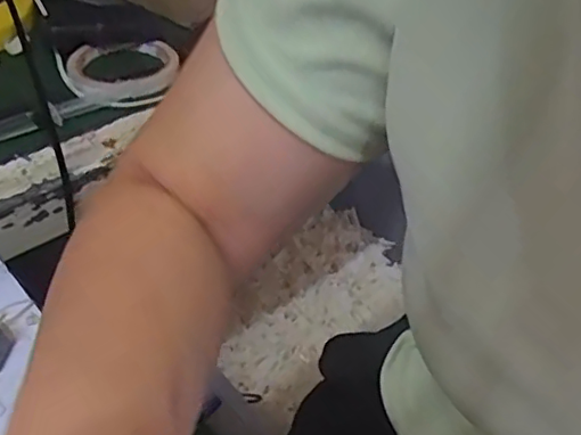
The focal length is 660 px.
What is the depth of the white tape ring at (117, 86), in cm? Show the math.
Opposite edges: (66, 75), (179, 67)
Real span ≈ 10.2 cm
Apparent span = √((179 − 66)² + (75 − 67)²) = 113 px
Depth = focal length × real span / apparent span = 660 × 10.2 / 113 = 59.6 cm
